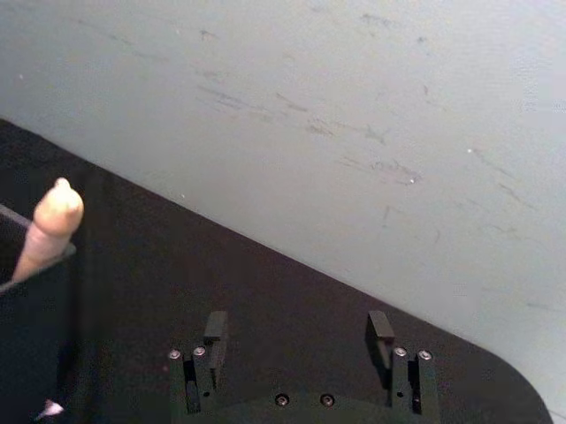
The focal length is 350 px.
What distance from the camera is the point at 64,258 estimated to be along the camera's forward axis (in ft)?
0.53

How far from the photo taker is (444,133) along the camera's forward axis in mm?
354

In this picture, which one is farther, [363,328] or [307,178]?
[307,178]

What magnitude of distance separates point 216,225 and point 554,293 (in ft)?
1.31

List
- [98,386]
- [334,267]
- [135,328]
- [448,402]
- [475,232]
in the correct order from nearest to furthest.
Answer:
[98,386], [135,328], [448,402], [475,232], [334,267]

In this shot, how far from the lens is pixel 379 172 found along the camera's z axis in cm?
38.8

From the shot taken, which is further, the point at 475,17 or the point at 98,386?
the point at 475,17

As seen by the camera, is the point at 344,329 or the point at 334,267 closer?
the point at 344,329

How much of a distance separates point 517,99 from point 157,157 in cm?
41.7

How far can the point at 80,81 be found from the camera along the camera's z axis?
467 mm

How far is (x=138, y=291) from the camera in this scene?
0.33 m

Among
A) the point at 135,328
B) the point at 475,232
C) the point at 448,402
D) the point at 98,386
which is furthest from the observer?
the point at 475,232

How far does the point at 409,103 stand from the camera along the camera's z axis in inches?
13.92

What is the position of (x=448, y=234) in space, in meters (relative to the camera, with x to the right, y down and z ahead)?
(0.188, 0.025, 0.389)

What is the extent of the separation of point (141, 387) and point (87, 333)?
2.51 inches

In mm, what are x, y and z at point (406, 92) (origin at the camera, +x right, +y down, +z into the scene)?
(126, -122, 351)

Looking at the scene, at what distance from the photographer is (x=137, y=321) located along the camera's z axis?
30.0 cm

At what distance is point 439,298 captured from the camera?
42.0cm

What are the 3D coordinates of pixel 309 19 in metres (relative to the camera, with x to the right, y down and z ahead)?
(0.029, -0.197, 0.354)

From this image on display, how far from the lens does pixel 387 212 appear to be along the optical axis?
1.318 feet

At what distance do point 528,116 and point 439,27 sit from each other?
119 millimetres

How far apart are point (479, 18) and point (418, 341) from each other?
33.3cm

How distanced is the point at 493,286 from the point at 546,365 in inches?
4.81
